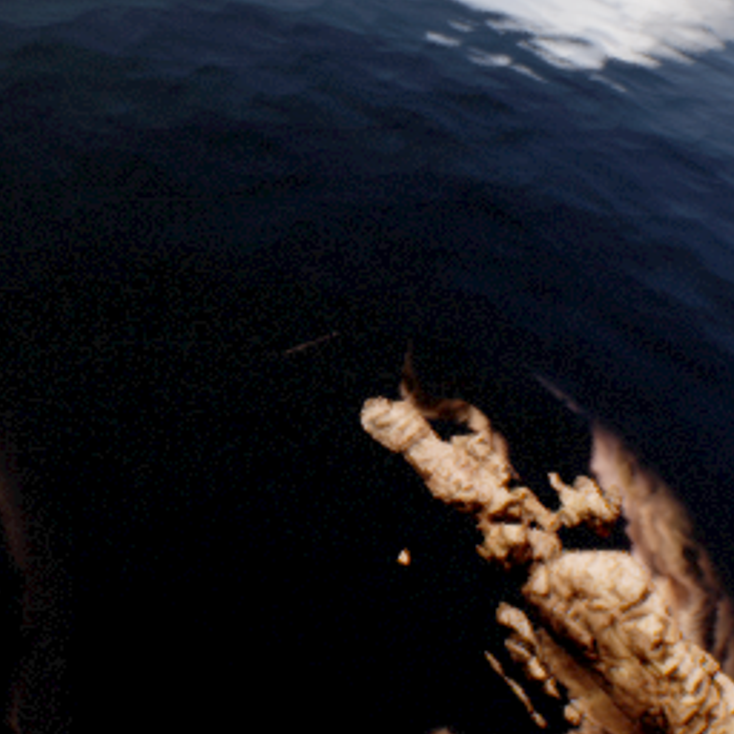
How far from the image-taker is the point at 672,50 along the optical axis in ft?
265

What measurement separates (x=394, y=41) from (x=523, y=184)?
16038 millimetres

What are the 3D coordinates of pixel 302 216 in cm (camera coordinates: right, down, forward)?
(-300, -702, 4288)

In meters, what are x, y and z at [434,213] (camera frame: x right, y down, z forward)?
(3.24, -7.81, 47.54)

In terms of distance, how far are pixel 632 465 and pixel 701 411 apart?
6286 mm

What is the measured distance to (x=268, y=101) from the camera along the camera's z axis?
49520mm

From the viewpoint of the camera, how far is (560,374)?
41876 millimetres

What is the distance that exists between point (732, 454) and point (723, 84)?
46.0 metres

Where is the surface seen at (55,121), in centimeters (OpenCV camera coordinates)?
(-1455, -1149, 4060)

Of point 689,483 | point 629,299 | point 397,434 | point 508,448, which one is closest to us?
point 397,434

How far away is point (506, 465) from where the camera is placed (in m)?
36.5

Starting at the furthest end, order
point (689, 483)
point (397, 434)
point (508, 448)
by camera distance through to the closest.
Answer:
point (689, 483), point (508, 448), point (397, 434)

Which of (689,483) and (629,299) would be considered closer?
(689,483)

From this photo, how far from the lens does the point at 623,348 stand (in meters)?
45.2

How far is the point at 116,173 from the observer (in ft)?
130

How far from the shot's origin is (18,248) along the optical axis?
3380 cm

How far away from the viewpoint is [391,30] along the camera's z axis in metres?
63.3

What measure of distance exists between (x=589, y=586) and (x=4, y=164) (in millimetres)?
27064

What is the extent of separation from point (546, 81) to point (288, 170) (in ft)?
92.2

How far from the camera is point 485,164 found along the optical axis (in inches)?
2104

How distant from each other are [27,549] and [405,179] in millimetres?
30030

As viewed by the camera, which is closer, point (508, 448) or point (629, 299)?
point (508, 448)
